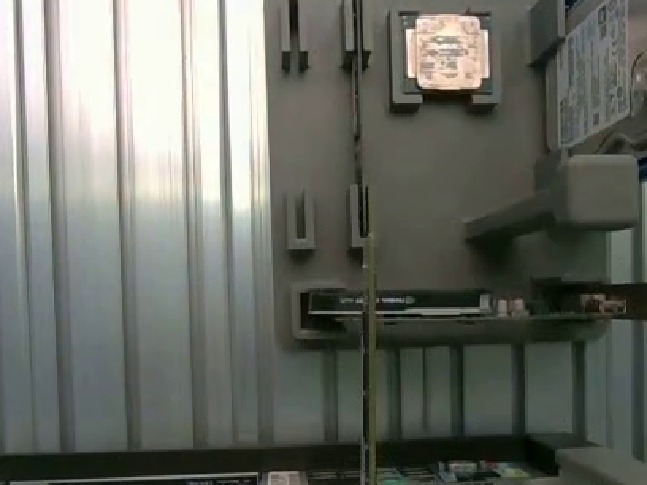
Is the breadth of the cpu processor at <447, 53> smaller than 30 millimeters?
nope
